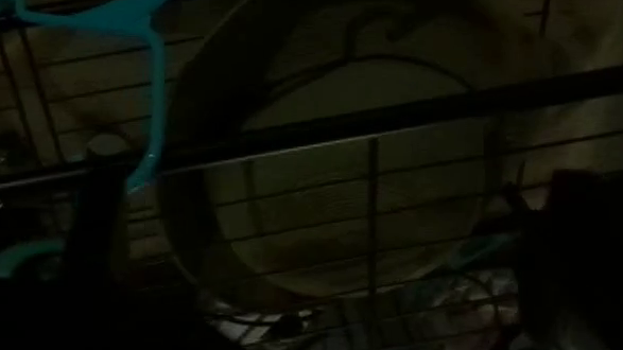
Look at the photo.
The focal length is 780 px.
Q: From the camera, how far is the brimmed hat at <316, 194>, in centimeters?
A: I'd estimate 51.7 centimeters.
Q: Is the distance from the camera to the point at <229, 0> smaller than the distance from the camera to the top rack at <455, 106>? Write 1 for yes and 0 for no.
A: 0
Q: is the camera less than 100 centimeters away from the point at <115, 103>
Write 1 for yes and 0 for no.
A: 1
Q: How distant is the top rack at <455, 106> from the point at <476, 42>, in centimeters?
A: About 19.9 centimeters apart.
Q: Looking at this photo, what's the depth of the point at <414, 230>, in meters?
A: Around 0.563 meters.
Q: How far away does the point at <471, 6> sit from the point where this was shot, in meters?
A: Around 0.564 meters.
